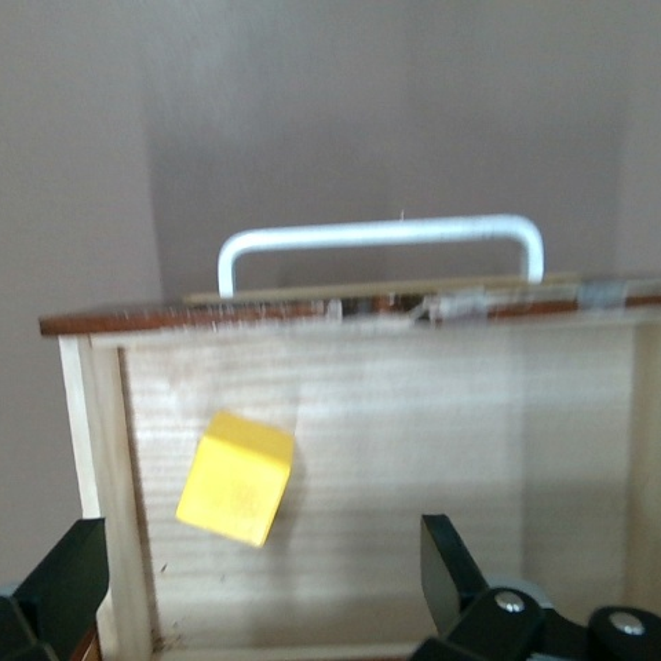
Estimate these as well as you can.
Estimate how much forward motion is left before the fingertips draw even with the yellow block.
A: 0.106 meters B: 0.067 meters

A

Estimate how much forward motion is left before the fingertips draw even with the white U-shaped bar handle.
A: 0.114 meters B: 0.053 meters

A

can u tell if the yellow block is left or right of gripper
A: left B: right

A

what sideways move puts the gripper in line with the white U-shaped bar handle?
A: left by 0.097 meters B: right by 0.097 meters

B

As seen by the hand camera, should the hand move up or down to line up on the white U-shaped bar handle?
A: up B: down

A

